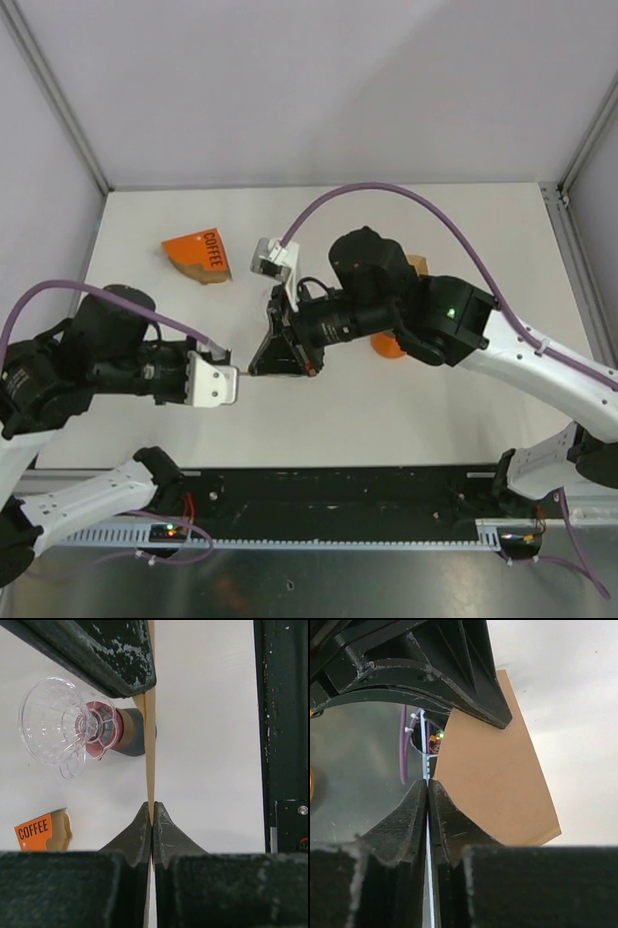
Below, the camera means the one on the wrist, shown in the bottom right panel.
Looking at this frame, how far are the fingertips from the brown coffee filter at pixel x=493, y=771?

approximately 64 millimeters

